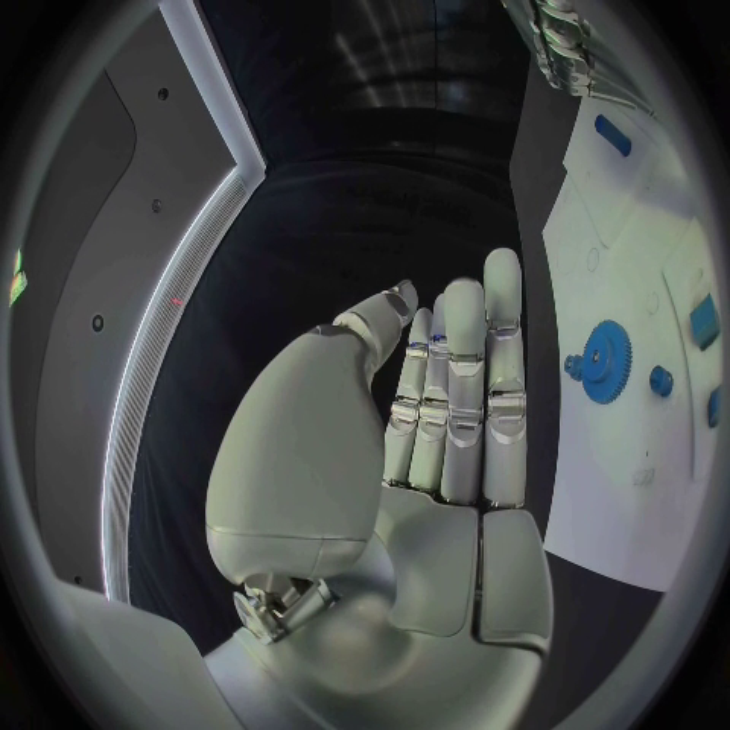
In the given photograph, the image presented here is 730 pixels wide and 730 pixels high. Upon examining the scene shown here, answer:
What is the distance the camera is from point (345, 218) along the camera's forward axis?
2.643 feet

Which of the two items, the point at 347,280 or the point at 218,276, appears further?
the point at 218,276

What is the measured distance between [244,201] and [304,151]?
1.572 feet

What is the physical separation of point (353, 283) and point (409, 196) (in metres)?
0.432

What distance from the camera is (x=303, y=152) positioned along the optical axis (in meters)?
1.015

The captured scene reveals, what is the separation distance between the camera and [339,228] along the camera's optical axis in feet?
2.604

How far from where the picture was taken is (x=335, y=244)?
775 mm

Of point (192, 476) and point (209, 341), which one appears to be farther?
point (209, 341)

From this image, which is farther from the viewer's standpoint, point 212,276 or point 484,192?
point 212,276

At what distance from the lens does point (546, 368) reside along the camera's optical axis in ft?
0.718

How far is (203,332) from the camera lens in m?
0.812

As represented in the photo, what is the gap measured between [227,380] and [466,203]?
45.24 inches

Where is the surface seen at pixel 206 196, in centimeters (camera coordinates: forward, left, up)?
(83.1, 94.8, 79.9)

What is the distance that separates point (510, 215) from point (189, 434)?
1567 mm

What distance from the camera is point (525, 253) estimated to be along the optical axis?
1.018ft

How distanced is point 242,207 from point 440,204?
1.215 m

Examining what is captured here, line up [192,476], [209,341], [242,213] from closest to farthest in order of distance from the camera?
[192,476] < [209,341] < [242,213]

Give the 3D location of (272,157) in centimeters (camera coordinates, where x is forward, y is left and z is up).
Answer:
(106.1, 65.4, 116.5)

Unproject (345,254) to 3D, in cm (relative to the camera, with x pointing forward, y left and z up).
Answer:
(74.8, 8.1, 34.4)

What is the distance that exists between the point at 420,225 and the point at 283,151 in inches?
42.78

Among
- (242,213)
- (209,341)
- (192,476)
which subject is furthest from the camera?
(242,213)

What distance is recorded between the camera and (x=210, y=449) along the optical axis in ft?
2.130

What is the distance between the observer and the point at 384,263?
702 mm
